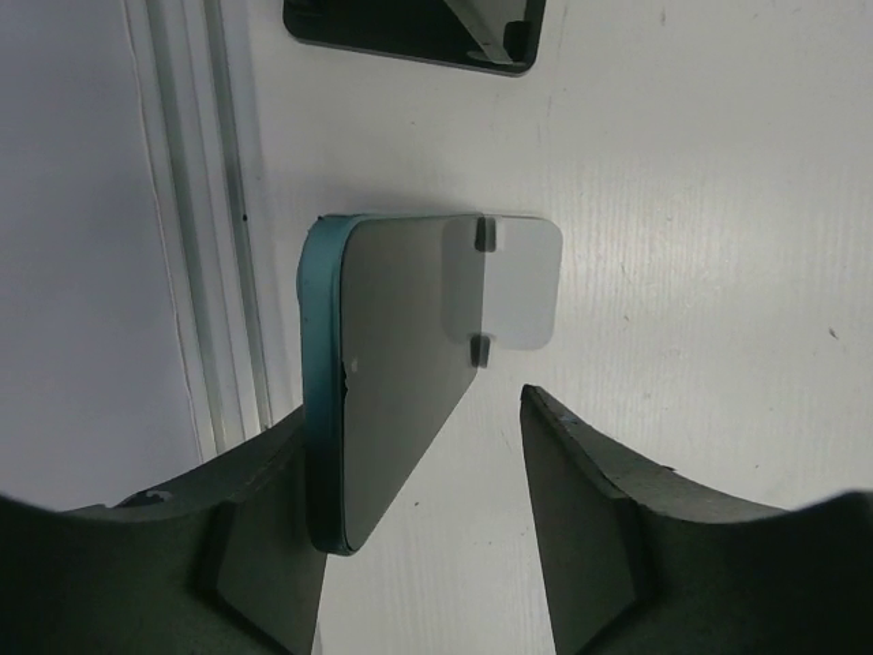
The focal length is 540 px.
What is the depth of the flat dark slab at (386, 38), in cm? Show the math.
Actual span ≈ 10.9 cm
Edges: (295, 38), (539, 38)
Apparent span = 539 - 295 = 244 px
Distance = focal length × actual span / apparent span = 540 × 10.9 / 244 = 24.1 cm
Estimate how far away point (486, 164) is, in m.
0.26
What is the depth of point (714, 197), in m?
0.27
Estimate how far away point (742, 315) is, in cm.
28.1
